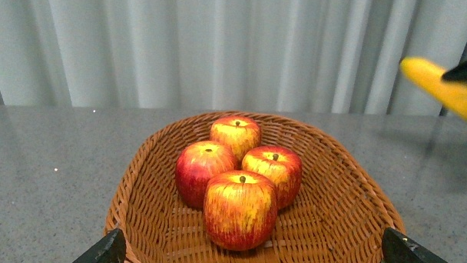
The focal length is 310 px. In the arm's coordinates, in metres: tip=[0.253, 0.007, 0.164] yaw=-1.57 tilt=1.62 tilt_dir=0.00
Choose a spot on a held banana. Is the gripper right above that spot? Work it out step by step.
Held banana: at (436, 84)
Spot straight below the gripper: below the image
Gap right in the image ~ 0.270 m
Gap up in the image ~ 0.314 m
Image right, in the arm's axes = (cos(yaw), sin(yaw)) = (cos(-1.57), sin(-1.57)) = (0.001, -1.000)
Image up, in the arm's axes = (-sin(yaw), cos(yaw)) = (1.000, 0.001)
Move = gap right * image right + gap up * image up = 0.270 * (0.001, -1.000) + 0.314 * (1.000, 0.001) = (0.314, -0.270) m
New position = tip + move = (0.253, 0.007) + (0.314, -0.270) = (0.567, -0.263) m
Distance to move = sqrt(0.314**2 + (-0.270)**2) = 0.414 m
Lined up (within 0.02 m)? 0.414 >= 0.02, so no
